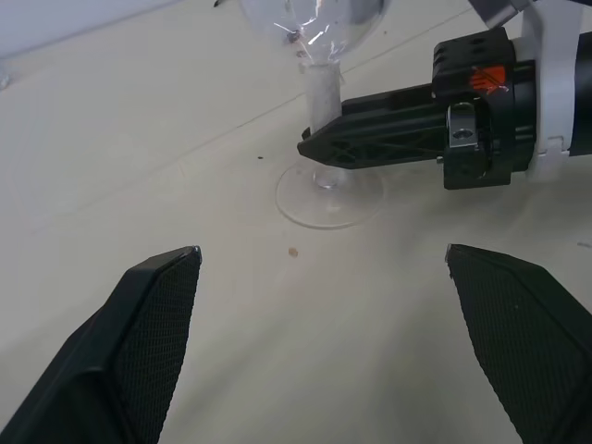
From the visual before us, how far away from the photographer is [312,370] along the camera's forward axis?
147mm

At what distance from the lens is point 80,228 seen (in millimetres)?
221

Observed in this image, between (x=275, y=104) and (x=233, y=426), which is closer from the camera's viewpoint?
(x=233, y=426)

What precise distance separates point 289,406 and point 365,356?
1.41 inches

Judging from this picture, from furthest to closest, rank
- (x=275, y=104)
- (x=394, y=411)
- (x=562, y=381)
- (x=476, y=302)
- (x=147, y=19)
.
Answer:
(x=147, y=19), (x=275, y=104), (x=394, y=411), (x=476, y=302), (x=562, y=381)

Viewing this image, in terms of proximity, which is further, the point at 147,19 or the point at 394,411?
the point at 147,19

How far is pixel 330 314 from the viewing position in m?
0.164

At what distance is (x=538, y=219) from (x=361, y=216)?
0.287ft

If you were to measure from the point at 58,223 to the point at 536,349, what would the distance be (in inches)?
9.88

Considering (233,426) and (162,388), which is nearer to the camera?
(162,388)

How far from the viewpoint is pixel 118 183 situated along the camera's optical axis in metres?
0.246

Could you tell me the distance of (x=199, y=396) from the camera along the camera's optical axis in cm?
14.2

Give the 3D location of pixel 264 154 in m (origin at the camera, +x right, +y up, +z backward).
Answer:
(-0.021, 0.047, -0.248)

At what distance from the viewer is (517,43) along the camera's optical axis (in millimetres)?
144

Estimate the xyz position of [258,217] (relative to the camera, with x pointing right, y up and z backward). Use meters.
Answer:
(-0.021, 0.004, -0.210)

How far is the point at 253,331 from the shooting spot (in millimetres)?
161

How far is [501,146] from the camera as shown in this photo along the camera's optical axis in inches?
5.65

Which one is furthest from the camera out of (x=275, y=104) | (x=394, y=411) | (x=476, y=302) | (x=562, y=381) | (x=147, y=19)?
(x=147, y=19)

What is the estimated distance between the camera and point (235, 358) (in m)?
0.153

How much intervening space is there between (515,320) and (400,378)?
75mm

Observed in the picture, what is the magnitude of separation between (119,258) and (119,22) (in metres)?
0.418

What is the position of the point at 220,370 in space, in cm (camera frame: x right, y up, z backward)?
(-3.1, -6.0, -15.0)

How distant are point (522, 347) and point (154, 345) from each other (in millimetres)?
72
